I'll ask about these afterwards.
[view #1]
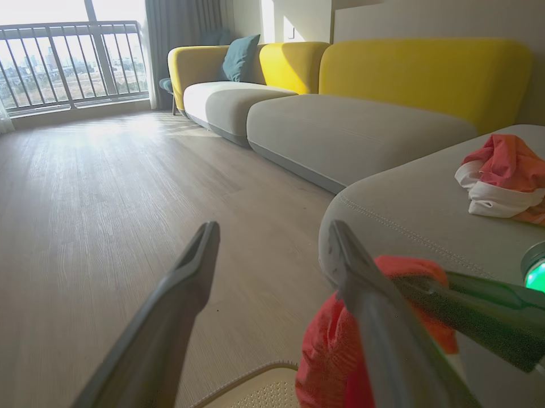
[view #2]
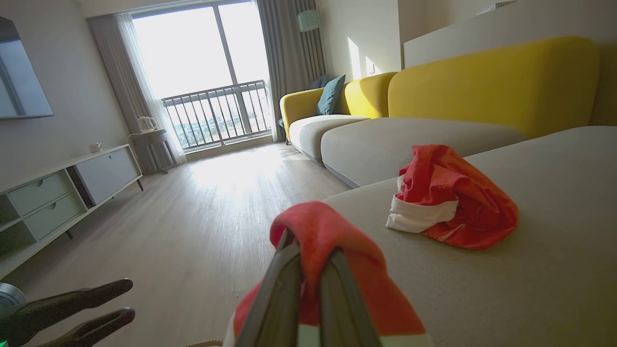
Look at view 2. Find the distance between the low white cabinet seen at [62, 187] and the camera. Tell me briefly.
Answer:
Roughly 1.38 m from the viewpoint.
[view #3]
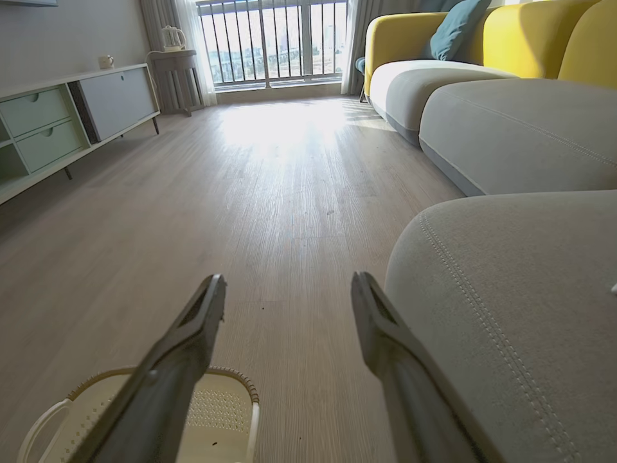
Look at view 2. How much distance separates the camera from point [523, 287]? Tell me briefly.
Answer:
Its depth is about 0.25 m.
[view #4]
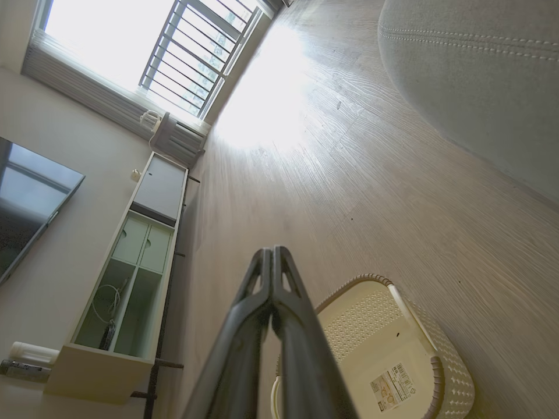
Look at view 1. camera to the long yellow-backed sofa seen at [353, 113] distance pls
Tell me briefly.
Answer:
1.21 m or so.
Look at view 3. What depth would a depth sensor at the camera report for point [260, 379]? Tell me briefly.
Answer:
Roughly 0.61 m from the viewpoint.
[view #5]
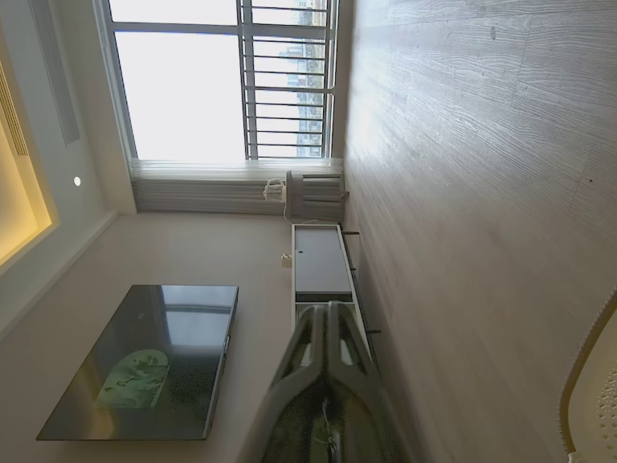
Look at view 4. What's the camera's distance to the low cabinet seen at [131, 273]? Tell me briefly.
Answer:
The camera is 1.48 m from the low cabinet seen at [131, 273].
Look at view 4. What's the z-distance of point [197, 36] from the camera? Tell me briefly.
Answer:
The camera is 3.14 m from point [197, 36].
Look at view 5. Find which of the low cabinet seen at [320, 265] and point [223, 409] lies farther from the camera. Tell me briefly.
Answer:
The low cabinet seen at [320, 265], it's more distant.
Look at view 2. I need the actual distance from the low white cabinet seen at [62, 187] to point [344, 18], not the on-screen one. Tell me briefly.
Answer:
That's roughly 2.87 m.
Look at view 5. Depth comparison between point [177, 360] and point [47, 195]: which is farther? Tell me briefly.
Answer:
Farther: point [47, 195]
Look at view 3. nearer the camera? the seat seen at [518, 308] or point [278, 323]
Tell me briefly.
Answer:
The seat seen at [518, 308] is closer.
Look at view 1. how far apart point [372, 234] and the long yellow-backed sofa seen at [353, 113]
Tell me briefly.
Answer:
The distance is about 0.83 m.
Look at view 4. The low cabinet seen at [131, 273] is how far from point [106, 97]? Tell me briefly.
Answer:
Somewhere around 2.42 m.
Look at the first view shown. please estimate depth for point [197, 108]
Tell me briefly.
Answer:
Depth: 2.20 m.
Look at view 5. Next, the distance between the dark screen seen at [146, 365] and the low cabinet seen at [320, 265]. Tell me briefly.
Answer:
Somewhere around 1.02 m.
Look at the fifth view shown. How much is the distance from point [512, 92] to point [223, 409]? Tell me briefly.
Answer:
The distance is about 1.65 m.
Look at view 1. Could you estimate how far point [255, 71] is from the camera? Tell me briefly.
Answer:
Depth: 2.27 m.
